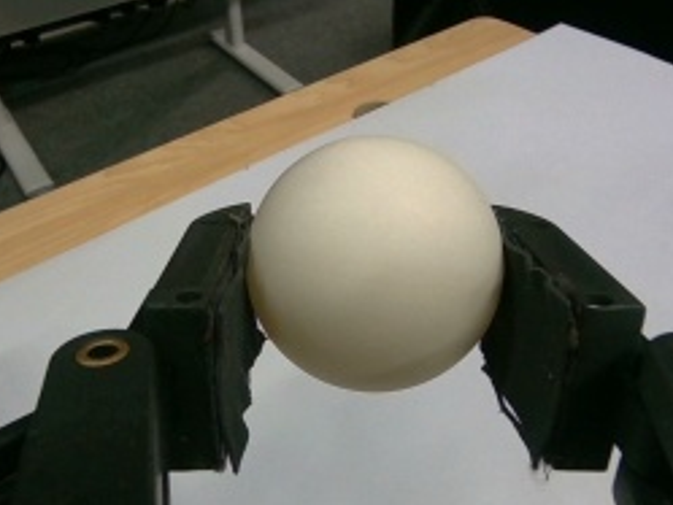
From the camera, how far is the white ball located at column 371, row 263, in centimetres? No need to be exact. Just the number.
8
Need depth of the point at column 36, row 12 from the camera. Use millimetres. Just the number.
1468
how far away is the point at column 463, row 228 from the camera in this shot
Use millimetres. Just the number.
88
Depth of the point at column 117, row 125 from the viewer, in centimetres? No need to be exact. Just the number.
158
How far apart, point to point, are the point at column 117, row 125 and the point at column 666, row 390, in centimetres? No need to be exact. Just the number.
169
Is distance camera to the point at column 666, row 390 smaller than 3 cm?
No.
